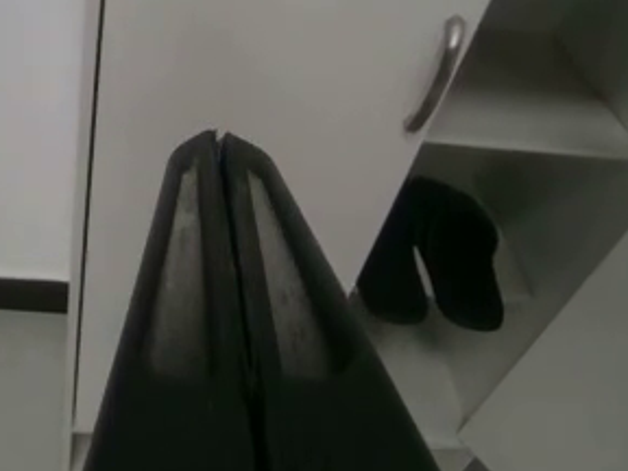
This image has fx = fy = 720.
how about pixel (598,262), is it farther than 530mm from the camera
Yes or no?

Yes

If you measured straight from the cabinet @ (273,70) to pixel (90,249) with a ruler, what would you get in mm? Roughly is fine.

217

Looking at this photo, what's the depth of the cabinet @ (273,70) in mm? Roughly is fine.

489

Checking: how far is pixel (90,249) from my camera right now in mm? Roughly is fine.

572

